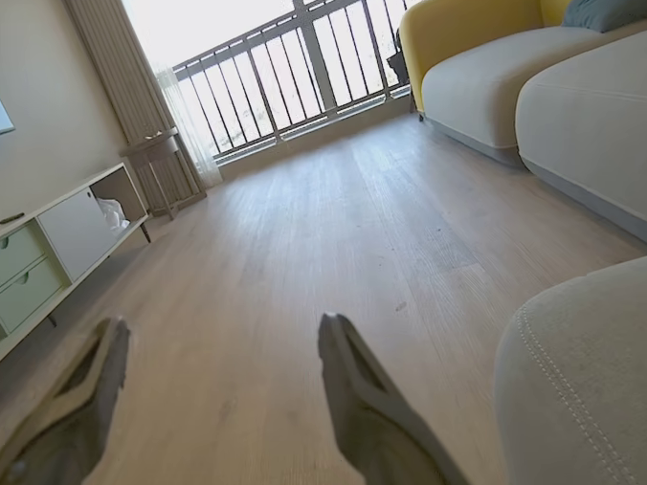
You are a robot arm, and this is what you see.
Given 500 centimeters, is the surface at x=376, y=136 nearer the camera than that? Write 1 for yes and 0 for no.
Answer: 1
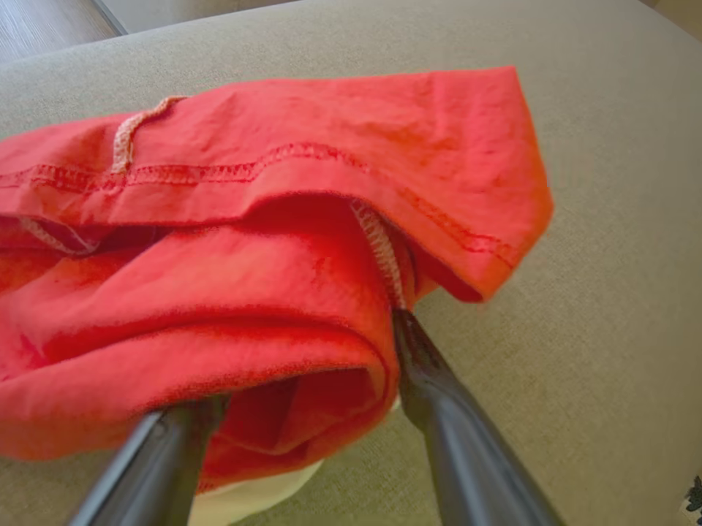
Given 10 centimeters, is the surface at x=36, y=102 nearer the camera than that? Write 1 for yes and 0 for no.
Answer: 0
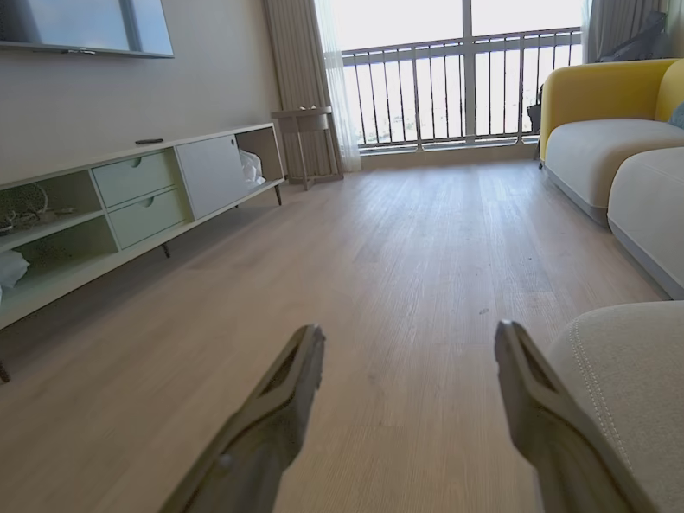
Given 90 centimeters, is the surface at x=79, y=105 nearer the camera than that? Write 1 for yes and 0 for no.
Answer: 0
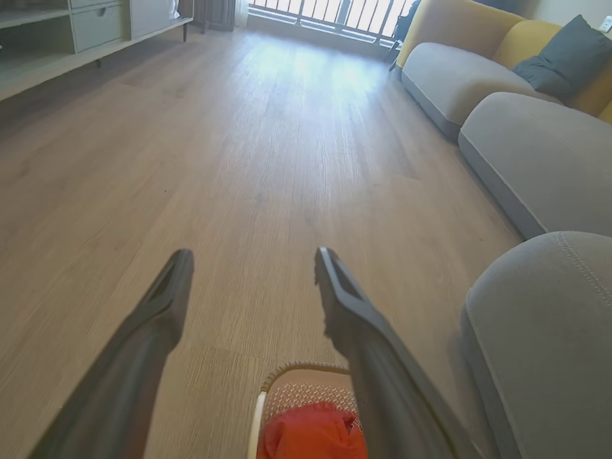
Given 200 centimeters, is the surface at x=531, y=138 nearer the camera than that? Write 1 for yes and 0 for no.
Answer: 1
